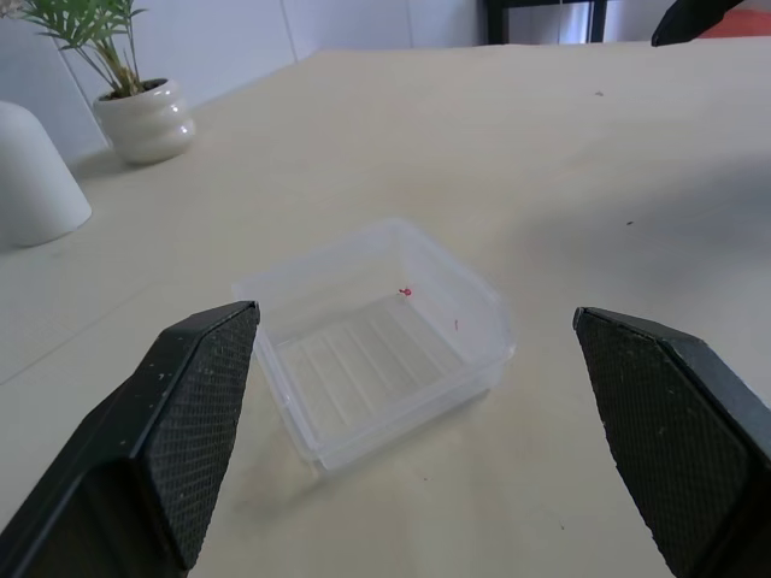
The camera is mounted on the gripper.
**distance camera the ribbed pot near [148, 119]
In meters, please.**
About 0.560 m.

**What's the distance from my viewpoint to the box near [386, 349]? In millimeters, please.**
About 253 mm.

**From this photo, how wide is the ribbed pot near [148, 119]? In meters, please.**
About 0.099 m.

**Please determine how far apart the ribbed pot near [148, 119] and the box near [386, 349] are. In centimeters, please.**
About 47.8 cm.

